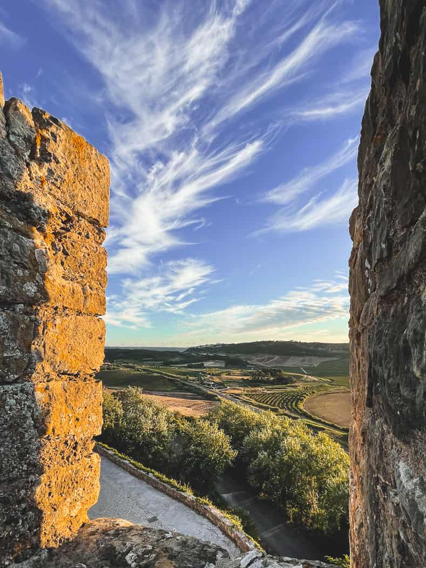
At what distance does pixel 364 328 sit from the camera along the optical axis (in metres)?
2.35

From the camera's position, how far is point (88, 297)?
9.46 feet

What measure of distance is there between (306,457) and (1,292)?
1864cm

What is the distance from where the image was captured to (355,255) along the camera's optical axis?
2808mm

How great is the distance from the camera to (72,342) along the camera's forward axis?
2.63 m

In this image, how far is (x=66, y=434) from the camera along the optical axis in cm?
248

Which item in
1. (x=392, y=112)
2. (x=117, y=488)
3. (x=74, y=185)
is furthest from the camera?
(x=117, y=488)

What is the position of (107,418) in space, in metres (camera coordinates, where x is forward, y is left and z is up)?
(18.19, 6.22, -7.90)

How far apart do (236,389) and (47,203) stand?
71.3 meters

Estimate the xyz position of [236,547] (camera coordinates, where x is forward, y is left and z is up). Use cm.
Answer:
(926, -69, -789)

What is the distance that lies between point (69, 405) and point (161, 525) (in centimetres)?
1029

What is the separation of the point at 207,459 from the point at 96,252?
671 inches

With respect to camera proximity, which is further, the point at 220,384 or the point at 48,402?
the point at 220,384

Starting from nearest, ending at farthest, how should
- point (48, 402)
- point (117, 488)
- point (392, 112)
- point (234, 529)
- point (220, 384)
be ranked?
point (392, 112), point (48, 402), point (234, 529), point (117, 488), point (220, 384)

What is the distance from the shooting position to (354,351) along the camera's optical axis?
2.83 meters

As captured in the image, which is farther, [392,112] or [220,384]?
[220,384]

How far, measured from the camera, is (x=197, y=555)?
213 centimetres

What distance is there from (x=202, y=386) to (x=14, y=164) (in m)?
67.0

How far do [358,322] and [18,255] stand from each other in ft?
8.83

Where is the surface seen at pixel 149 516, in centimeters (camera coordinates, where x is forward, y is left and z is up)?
(1061, 218, -802)

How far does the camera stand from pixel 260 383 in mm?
78267

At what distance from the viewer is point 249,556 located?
6.97 feet

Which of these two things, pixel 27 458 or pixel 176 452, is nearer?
pixel 27 458
